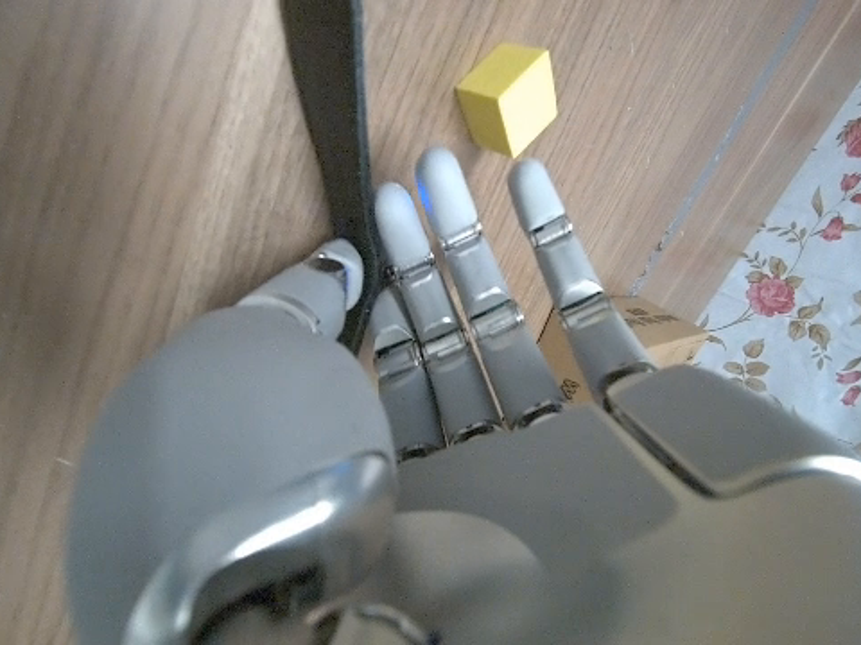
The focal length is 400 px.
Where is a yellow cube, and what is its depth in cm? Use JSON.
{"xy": [504, 92], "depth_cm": 14.8}
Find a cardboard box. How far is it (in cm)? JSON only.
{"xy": [673, 339], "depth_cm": 29.2}
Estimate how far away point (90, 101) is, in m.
0.10
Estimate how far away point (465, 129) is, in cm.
17.5
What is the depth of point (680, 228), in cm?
36.6
